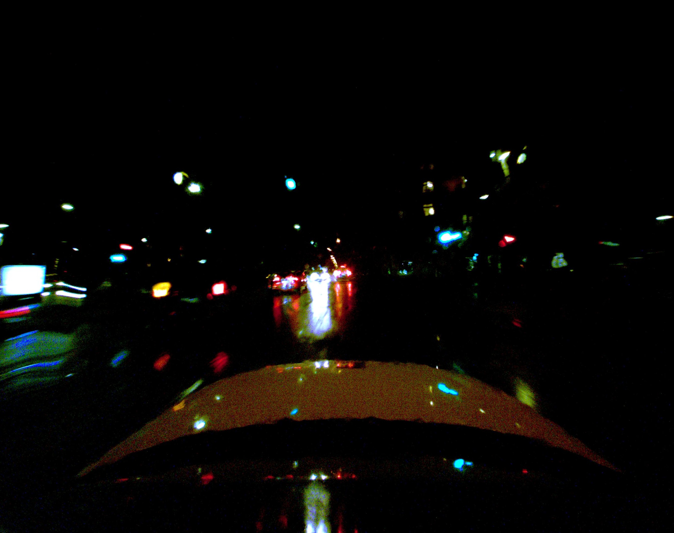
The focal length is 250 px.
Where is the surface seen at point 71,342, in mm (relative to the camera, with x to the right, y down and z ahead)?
(-6135, 1727, 5735)

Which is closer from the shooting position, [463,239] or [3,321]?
[3,321]

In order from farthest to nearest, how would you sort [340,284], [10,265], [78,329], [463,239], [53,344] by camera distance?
[463,239] > [340,284] > [10,265] > [78,329] > [53,344]

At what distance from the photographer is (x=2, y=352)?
4.64 meters

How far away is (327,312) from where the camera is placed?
7.98m

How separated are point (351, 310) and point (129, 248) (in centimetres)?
1190

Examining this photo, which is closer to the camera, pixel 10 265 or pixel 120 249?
pixel 120 249

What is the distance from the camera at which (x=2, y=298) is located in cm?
486

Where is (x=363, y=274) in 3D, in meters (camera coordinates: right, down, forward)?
(4.49, 2.02, 52.02)

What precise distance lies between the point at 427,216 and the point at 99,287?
37321 mm

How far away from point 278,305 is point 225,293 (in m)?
9.30

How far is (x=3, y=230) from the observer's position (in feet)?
39.8

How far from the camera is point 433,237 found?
38.4 meters

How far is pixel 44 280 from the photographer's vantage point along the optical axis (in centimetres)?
1577

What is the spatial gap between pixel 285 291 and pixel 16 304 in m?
11.6

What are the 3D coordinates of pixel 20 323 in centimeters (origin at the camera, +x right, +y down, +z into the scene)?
(-625, 113, 490)

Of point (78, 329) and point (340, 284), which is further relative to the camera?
point (340, 284)

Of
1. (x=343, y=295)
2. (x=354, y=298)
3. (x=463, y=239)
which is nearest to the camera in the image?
(x=354, y=298)

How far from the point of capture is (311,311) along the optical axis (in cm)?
832

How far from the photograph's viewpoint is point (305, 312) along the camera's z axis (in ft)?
26.5

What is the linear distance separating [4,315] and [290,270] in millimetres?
12142

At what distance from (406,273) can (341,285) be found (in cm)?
1251

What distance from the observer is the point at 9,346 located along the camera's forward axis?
475 cm
